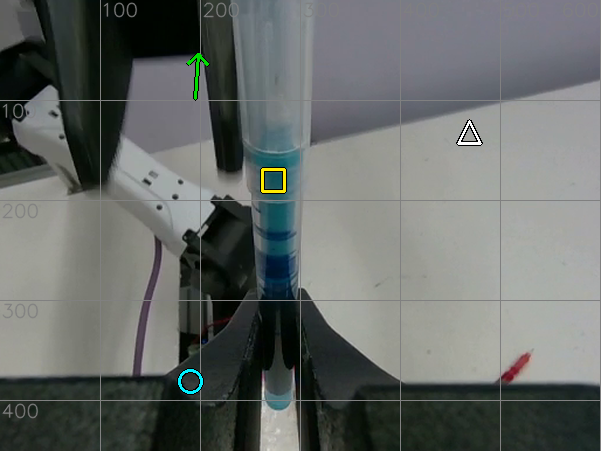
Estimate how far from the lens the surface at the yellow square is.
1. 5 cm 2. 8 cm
2
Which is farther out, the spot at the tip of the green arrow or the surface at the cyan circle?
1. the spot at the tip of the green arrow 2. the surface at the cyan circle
1
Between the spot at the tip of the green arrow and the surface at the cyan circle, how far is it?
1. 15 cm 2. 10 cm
2
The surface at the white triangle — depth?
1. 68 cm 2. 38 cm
1
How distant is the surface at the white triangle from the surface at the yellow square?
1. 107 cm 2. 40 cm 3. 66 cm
3
